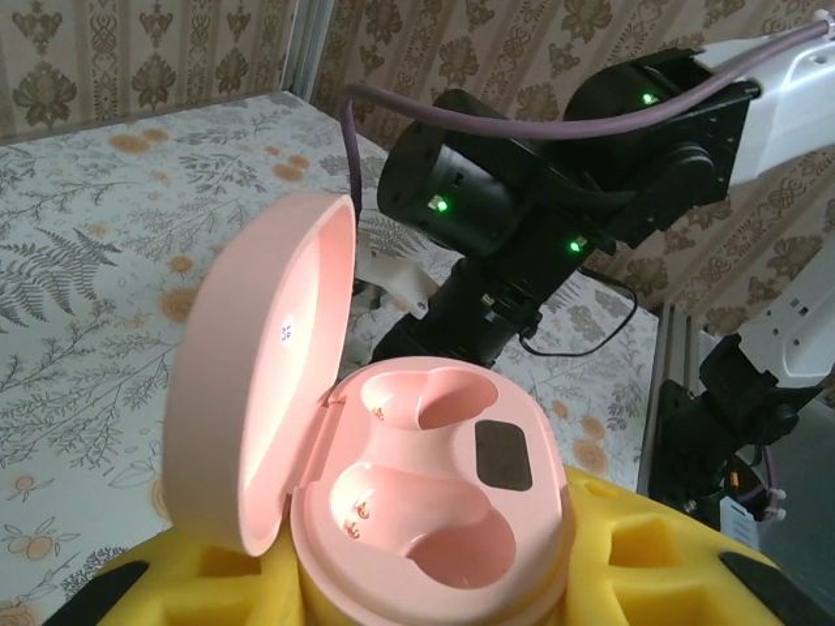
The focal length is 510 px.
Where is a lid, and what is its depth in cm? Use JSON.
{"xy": [256, 368], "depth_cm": 5.3}
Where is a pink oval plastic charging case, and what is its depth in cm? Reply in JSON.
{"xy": [415, 475], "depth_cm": 7.5}
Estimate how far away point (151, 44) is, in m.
0.627
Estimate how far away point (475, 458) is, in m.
0.077
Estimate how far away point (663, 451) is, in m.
0.531
